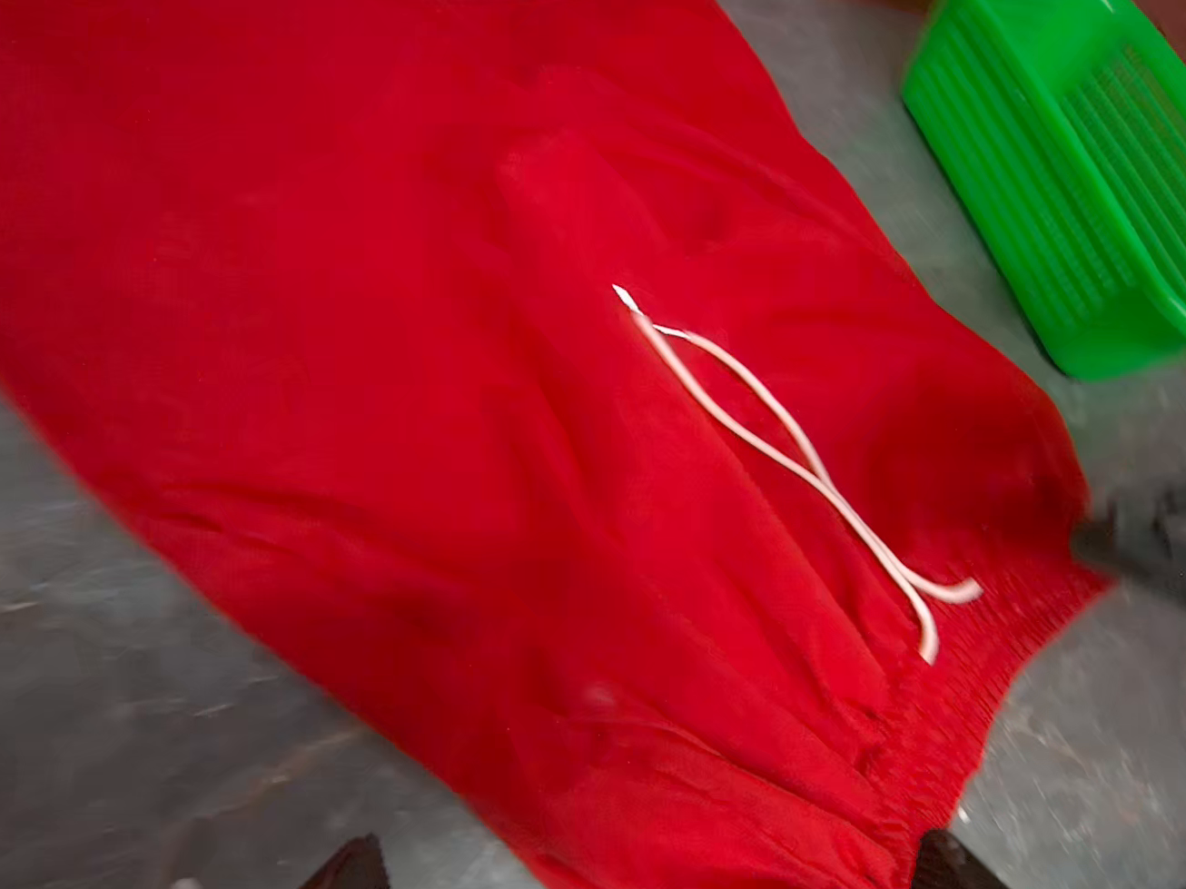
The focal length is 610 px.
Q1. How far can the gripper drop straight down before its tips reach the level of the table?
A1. The tool tip's height over the table is 163 mm.

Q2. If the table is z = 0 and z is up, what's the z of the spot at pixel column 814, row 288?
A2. Relative to the table, the height of the spot at pixel column 814, row 288 is 16 mm.

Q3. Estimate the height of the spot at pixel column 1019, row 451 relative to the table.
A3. The spot at pixel column 1019, row 451 is 47 mm above the table.

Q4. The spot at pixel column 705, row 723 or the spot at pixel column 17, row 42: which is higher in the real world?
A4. The one that's higher is the spot at pixel column 705, row 723.

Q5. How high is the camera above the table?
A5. The lens's height over the table is 262 mm.

